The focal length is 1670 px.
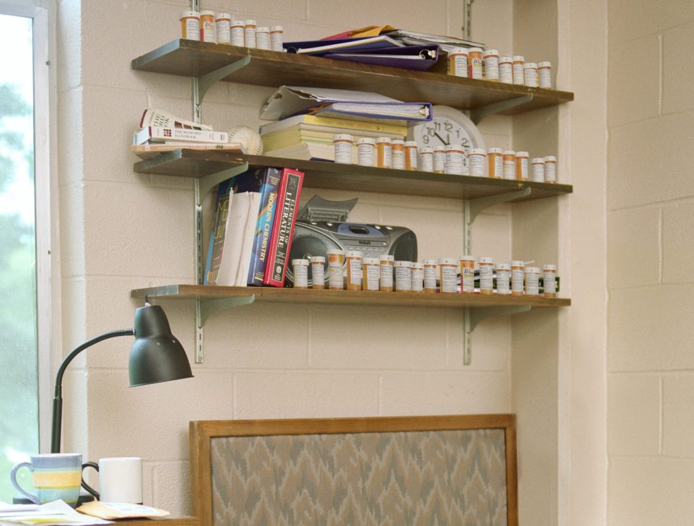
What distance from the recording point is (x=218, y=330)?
4.31m

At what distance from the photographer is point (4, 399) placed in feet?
13.2

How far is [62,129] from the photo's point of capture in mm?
4170

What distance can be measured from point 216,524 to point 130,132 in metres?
0.99

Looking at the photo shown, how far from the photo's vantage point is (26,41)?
419cm

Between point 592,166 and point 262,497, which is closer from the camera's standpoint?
point 262,497

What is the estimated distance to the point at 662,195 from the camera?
477 centimetres

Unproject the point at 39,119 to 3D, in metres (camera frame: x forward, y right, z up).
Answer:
(4.17, -0.77, 0.36)

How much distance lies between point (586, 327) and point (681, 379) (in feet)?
1.32

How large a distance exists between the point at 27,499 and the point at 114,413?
59cm

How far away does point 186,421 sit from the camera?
420 cm

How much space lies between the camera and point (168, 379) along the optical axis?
133 inches

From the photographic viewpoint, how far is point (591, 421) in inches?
194

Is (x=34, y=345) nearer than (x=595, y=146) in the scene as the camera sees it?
Yes

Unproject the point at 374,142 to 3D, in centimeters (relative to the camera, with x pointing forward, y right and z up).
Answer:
(432, 7, 31)

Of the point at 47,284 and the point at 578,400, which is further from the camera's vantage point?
the point at 578,400

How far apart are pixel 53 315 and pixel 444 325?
4.27ft

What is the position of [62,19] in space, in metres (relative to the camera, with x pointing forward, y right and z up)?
(4.20, -0.71, 0.61)

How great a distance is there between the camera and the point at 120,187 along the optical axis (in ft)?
13.5

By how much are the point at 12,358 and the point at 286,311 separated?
31.1 inches

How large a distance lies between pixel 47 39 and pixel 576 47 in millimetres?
1647
